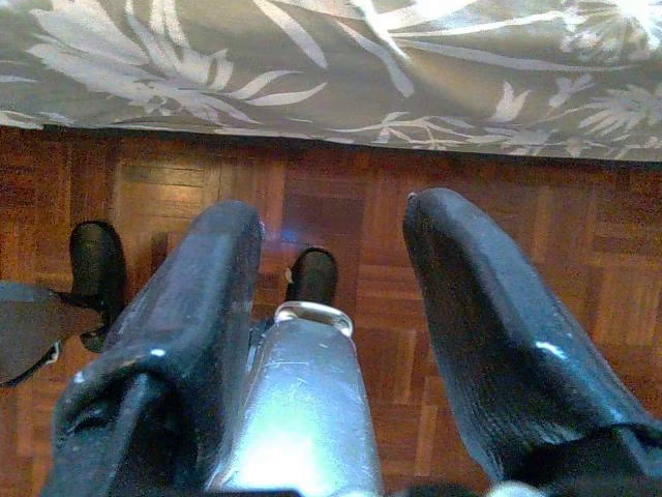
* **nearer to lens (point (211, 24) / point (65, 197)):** point (211, 24)
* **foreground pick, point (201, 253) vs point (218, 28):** point (201, 253)
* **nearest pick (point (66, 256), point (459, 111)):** point (459, 111)
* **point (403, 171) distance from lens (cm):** 67
